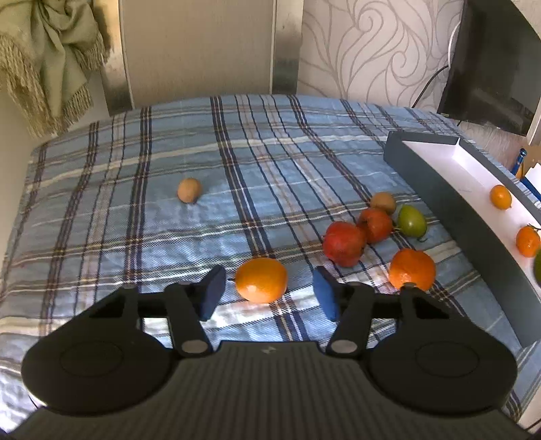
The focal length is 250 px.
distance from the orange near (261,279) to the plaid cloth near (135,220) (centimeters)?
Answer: roughly 13.8 centimetres
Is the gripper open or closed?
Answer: Open
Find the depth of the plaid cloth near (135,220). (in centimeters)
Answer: I'd estimate 21.3 centimetres.
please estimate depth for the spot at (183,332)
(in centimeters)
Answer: The depth is 6.5 centimetres.
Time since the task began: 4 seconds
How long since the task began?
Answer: It has been 4 seconds since the task began.
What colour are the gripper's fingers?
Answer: Black
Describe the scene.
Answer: A black gripper reaches over a surface covered with a striped, checked cloth. Several small round fruit-like items in orange, red, green and brown lie on the cloth. A container with a pale interior and dark outer side sits at the right, holding more of them.
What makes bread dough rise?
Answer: Yeast
